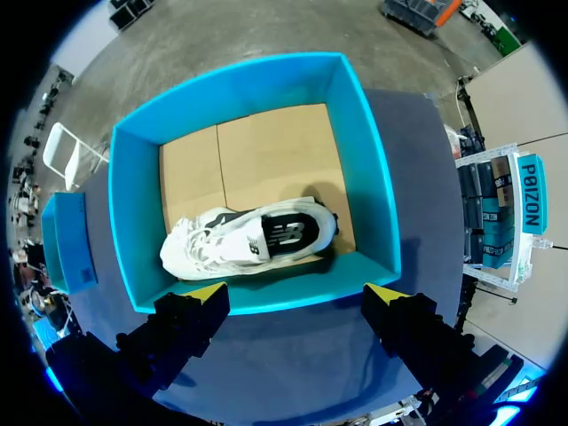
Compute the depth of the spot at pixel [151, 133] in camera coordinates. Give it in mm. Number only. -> 241
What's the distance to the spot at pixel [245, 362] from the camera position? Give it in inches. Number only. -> 12.8
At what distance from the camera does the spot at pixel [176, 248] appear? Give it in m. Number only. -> 0.222
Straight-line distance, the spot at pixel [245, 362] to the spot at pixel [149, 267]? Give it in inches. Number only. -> 11.6
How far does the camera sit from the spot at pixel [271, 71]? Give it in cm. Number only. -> 19.6
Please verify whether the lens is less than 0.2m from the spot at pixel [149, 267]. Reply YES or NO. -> NO
